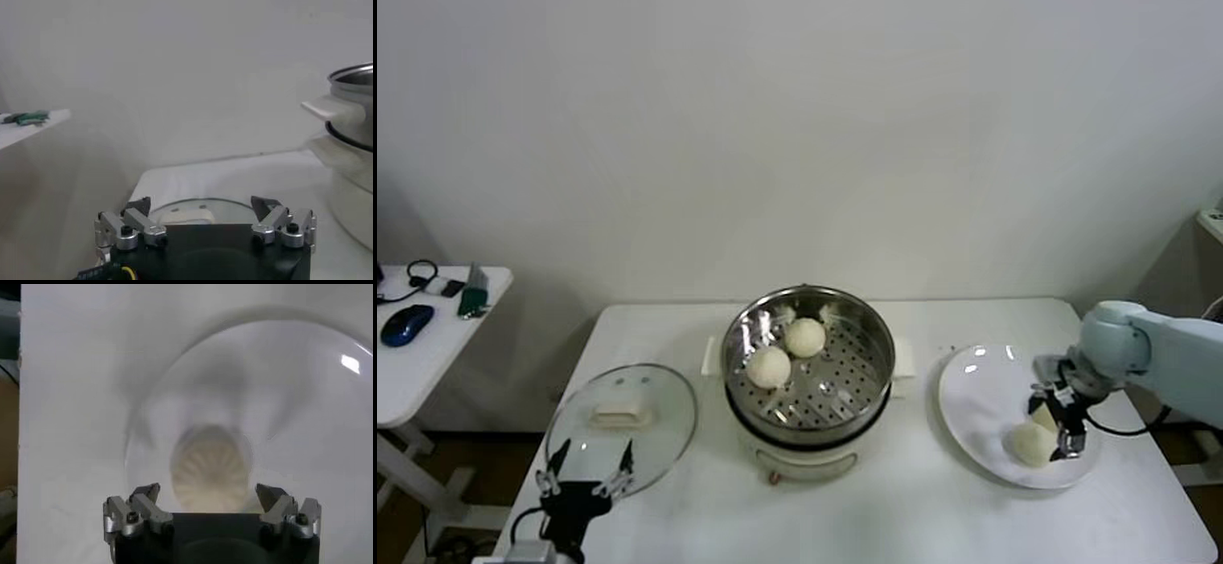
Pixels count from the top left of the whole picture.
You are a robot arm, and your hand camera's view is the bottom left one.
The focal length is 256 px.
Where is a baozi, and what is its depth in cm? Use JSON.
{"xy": [212, 465], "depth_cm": 27.9}
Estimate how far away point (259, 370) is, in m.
0.272
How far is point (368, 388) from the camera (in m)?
0.268
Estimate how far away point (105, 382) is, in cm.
27.6
